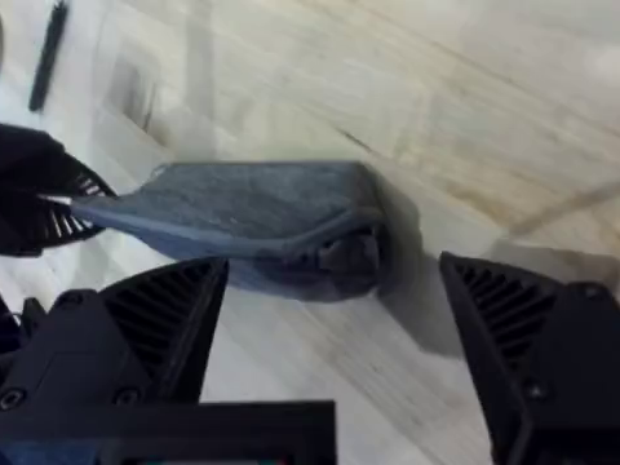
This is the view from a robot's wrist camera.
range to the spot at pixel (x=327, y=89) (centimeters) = 29.4
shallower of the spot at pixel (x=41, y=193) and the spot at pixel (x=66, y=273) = spot at pixel (x=41, y=193)
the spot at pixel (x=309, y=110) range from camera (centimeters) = 30.4
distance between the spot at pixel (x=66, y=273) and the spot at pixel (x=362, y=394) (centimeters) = 40.8
